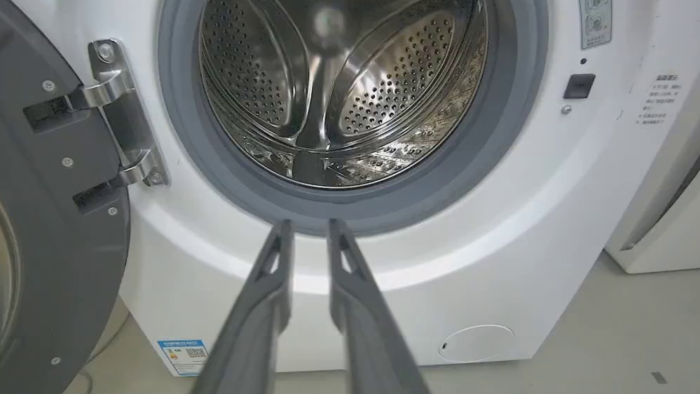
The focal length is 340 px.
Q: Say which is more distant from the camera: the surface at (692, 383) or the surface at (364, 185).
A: surface at (692, 383)
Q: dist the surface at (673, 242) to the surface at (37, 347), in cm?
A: 101.0
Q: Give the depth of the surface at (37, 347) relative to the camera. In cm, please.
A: 27.0
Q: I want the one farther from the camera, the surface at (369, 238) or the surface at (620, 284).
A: surface at (620, 284)
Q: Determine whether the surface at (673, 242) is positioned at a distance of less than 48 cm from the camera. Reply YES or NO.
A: NO.
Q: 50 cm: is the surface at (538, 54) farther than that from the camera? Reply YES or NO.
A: NO.
